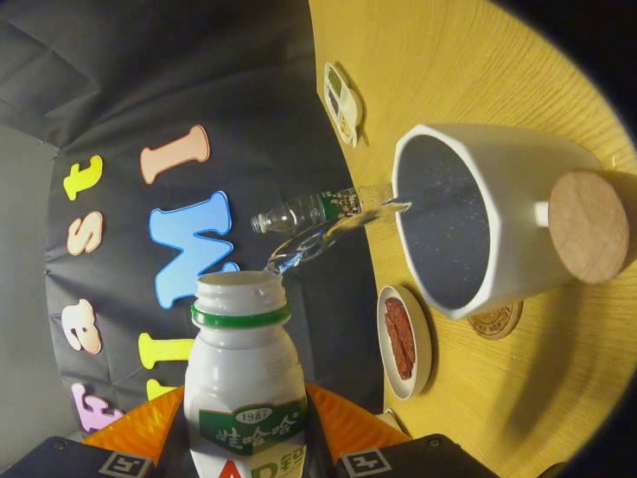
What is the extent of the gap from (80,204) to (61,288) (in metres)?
0.409

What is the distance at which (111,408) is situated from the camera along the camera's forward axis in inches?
25.58

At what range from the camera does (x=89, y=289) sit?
0.753 metres

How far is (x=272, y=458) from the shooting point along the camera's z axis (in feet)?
0.272

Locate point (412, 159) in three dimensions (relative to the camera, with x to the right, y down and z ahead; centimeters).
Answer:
(4.2, -3.9, 11.3)

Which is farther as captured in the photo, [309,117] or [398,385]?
[309,117]

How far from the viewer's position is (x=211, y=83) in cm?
82.9

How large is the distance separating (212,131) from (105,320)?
2.695ft

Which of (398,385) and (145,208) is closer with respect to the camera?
(398,385)

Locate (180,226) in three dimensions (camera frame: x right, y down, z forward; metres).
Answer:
(-0.403, -0.050, 0.766)

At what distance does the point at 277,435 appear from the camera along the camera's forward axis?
0.280 ft

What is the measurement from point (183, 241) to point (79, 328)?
0.612 m

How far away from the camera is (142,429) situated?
0.067 m

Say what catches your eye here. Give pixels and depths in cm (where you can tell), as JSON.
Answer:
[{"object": "cup", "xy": [493, 211]}, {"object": "bottle", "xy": [247, 401], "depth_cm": 8.4}]

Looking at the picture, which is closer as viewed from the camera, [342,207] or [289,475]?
[289,475]

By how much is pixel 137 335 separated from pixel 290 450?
85.8 cm

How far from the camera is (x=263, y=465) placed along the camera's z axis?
80mm

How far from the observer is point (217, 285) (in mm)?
94
